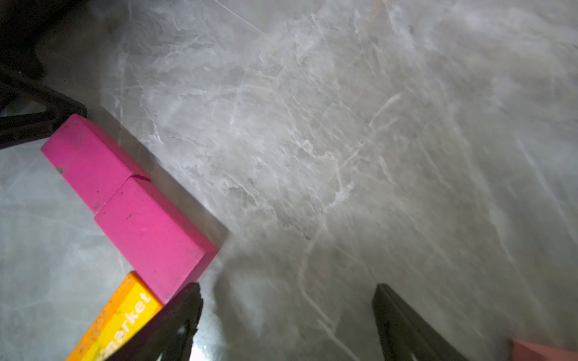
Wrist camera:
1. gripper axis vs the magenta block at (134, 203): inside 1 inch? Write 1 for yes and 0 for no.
0
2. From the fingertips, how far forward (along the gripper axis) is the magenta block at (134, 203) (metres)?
That'd be 0.027 metres.
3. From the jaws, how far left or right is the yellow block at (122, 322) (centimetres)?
I'd say 7.7 centimetres to the left.
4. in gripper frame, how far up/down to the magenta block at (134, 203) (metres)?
You'd move 0.030 metres up.
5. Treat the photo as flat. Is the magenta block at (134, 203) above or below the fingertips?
The magenta block at (134, 203) appears above the fingertips in the photo.
